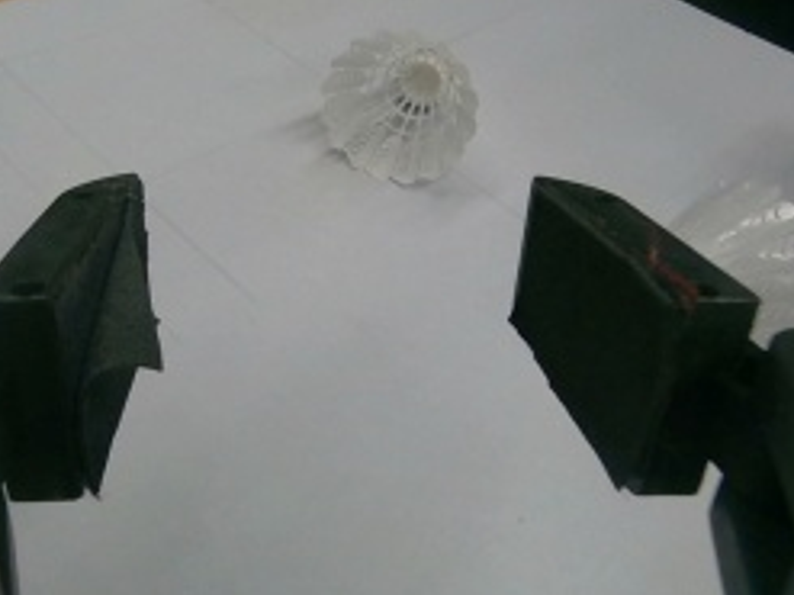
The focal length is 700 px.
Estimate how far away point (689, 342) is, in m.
0.075
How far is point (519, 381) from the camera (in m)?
0.239
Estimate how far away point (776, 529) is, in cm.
6.6
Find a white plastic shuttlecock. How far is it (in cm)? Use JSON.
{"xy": [400, 104], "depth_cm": 29.3}
